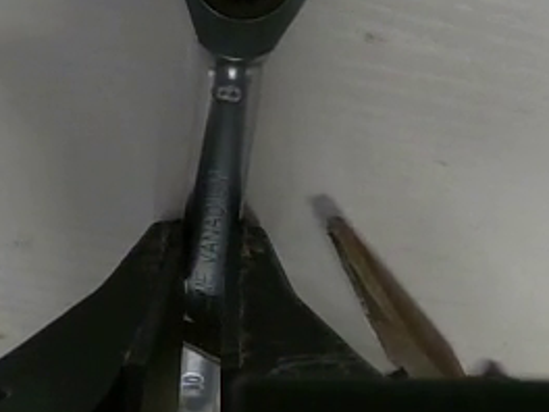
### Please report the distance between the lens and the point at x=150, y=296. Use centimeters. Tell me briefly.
Along the camera's viewing axis, the point at x=150, y=296 is 11 cm out.

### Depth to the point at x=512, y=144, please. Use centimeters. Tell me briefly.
In this image, the depth of the point at x=512, y=144 is roughly 13 cm.

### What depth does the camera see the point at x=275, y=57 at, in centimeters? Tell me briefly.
Measured from the camera, the point at x=275, y=57 is 12 cm away.

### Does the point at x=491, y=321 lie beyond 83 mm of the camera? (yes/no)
Yes

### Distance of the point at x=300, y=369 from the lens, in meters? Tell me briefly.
The point at x=300, y=369 is at a depth of 0.08 m.

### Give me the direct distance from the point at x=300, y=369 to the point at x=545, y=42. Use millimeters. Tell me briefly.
Measured point to point, the point at x=300, y=369 and the point at x=545, y=42 are 68 mm apart.

